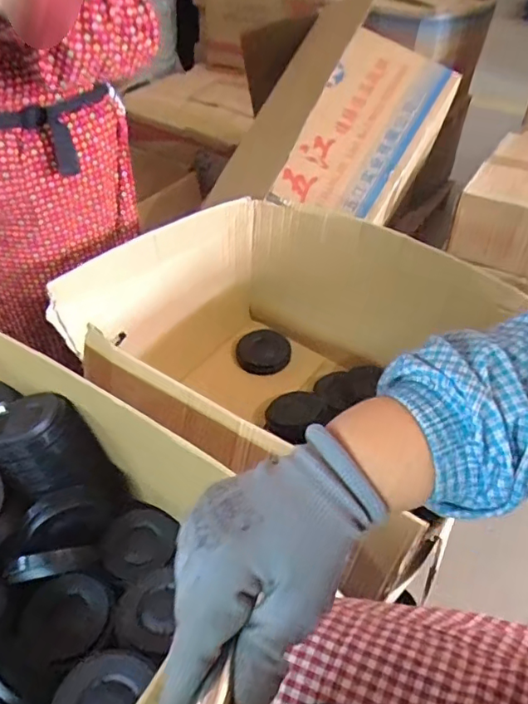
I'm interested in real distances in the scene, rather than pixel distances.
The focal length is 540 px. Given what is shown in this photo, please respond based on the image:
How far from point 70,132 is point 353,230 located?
0.534 metres

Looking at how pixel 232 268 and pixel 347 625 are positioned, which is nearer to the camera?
pixel 347 625

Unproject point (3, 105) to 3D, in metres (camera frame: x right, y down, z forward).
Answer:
(-0.369, -0.350, 0.769)

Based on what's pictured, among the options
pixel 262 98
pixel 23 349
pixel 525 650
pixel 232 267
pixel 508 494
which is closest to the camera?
pixel 508 494

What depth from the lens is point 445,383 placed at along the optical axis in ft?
0.940

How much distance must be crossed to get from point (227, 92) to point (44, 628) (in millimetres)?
2061

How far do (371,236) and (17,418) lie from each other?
717 millimetres

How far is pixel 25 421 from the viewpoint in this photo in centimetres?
76.4

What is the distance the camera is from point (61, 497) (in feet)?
2.553

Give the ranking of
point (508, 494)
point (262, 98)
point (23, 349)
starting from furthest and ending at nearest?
point (262, 98), point (23, 349), point (508, 494)

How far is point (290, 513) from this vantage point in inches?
10.29

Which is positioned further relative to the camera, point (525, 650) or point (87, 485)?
point (87, 485)

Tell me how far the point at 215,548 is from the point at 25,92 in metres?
0.753

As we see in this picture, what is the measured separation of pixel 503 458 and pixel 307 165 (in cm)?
106.1

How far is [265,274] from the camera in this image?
1207 mm

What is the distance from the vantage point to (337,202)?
4.030 feet

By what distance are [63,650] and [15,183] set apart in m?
0.664

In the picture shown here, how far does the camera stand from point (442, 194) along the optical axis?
2268 millimetres

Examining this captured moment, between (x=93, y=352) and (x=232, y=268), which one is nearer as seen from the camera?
(x=93, y=352)

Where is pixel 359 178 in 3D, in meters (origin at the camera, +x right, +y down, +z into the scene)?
(0.216, -0.396, 1.233)

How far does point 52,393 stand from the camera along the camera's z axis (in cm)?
79.6

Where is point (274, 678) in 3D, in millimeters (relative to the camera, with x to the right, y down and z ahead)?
(5, 151, 250)

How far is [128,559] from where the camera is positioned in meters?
0.775
